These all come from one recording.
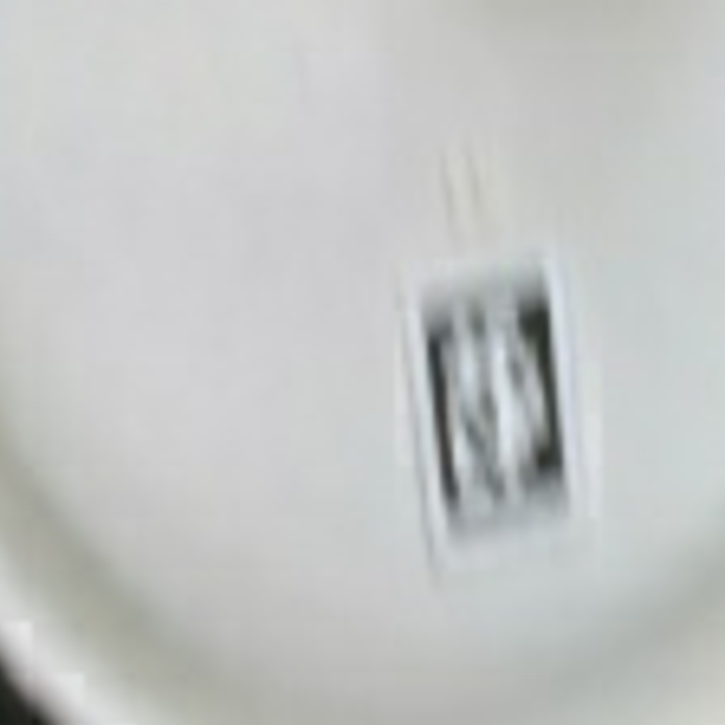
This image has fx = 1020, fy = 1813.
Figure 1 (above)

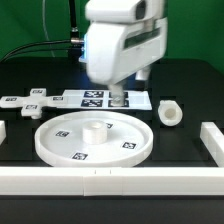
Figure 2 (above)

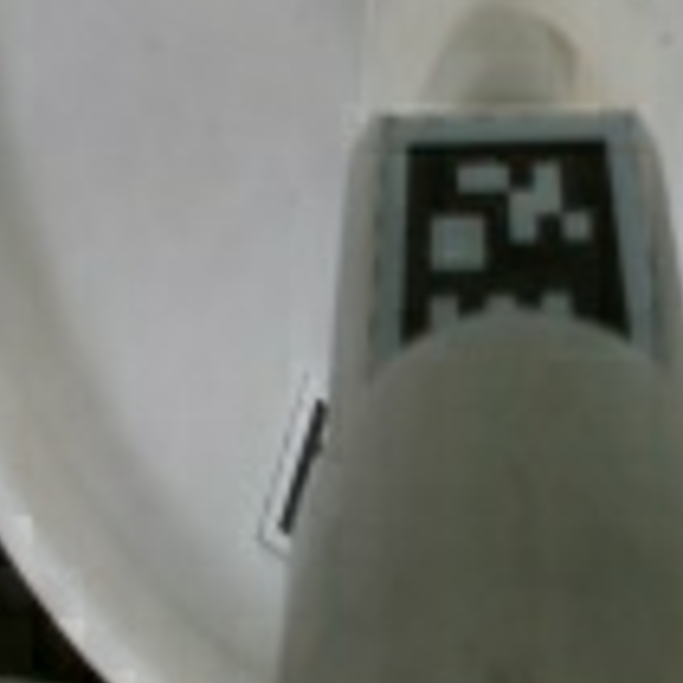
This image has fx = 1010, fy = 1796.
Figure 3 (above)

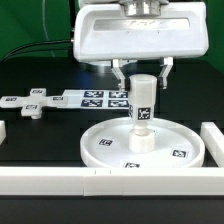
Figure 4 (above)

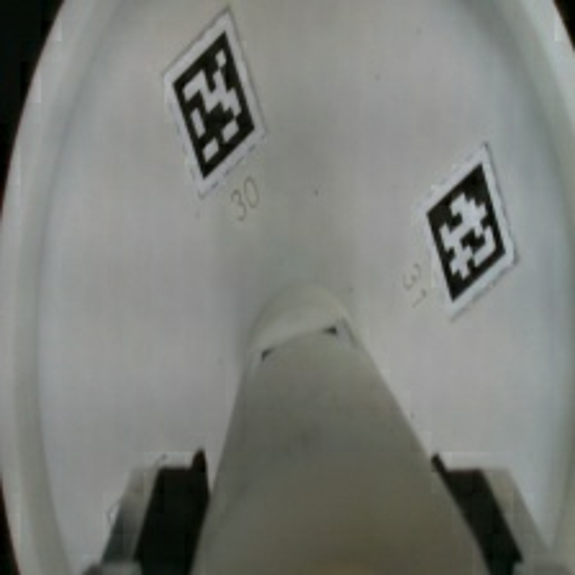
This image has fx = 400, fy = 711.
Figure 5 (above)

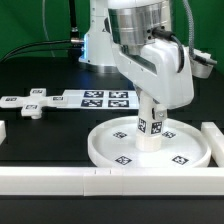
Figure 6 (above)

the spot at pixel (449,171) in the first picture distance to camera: 14.9 centimeters
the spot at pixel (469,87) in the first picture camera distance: 14.7 centimeters
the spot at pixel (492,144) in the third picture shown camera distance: 9.8 centimeters
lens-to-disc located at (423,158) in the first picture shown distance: 14.9 centimeters
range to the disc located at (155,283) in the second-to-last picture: 13.9 centimeters
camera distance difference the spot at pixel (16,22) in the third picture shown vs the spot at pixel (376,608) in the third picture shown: 8.0 centimeters
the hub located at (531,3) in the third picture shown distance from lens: 12.5 centimeters
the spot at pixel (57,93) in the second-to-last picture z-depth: 12.3 centimeters
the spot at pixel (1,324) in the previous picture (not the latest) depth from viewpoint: 12.8 centimeters
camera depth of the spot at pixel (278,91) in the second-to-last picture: 13.4 centimeters
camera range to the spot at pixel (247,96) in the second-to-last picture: 13.4 centimeters
